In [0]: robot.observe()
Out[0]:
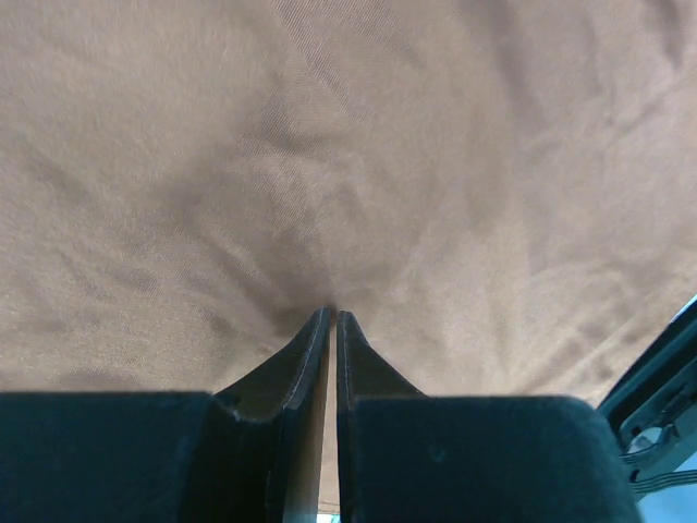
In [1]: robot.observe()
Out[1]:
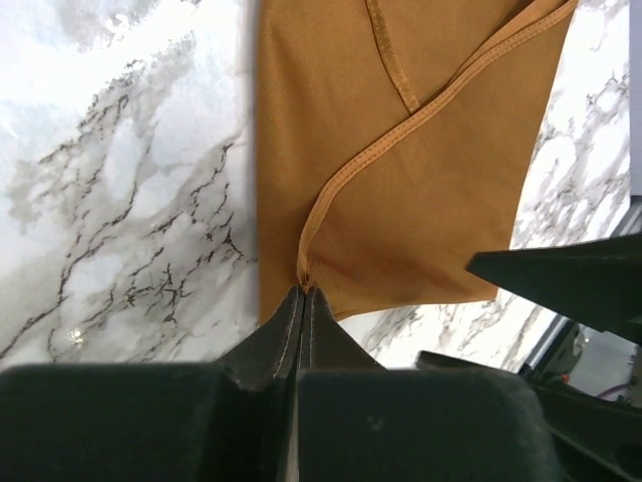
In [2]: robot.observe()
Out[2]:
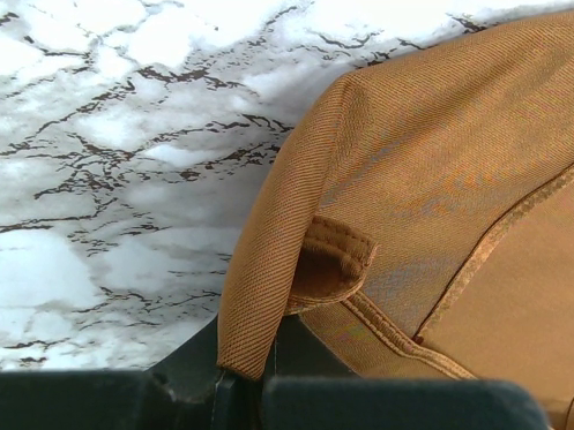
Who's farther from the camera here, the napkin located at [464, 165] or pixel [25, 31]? The napkin located at [464, 165].
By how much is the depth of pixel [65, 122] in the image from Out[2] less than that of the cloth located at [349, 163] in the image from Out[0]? 3.0 cm.
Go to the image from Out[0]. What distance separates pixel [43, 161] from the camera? 10.8 cm.
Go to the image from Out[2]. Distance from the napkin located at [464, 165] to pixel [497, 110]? 2.0 cm.
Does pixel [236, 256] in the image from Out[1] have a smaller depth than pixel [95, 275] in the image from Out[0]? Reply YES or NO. NO.
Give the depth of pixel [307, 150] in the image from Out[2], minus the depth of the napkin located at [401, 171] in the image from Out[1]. -11.3 cm.
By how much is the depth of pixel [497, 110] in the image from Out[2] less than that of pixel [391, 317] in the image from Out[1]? 11.3 cm.
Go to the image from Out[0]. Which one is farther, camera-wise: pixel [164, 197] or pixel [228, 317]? Pixel [228, 317].
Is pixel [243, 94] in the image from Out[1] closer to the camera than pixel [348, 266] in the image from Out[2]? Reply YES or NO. NO.
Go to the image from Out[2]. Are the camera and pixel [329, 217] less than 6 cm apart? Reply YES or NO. NO.
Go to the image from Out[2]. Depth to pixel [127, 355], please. 14.8 cm.
